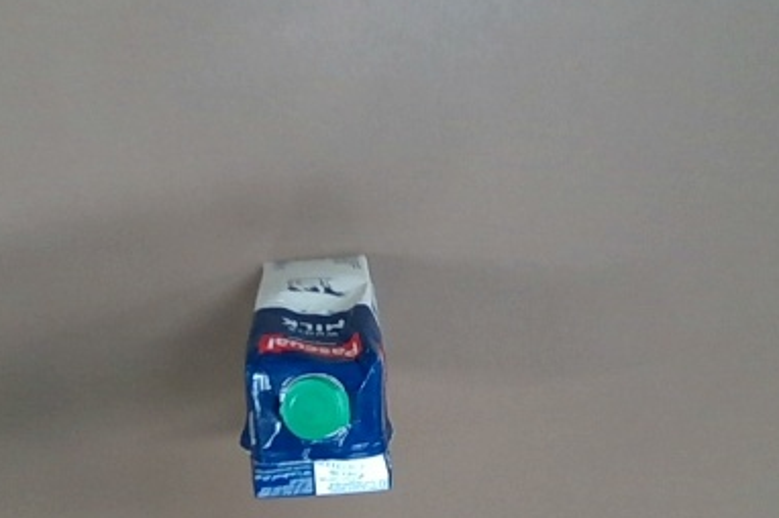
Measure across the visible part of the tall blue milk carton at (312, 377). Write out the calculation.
Actual size ≈ 6.9 cm
Opposite edges: (247, 382), (383, 372)
Size in the image = √((383 - 247)² + (382 - 372)²) = 136 px
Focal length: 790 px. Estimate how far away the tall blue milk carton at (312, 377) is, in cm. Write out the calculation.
Distance from the camera = focal length × actual size / size in the image = 790 × 6.9 / 136 = 40.1 cm
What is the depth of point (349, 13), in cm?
53.3
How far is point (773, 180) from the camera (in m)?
0.568
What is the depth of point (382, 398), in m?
0.406
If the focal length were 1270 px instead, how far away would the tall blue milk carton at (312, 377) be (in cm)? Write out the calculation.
Distance from the camera = focal length × actual size / size in the image = 1270 × 6.9 / 136 = 64.4 cm
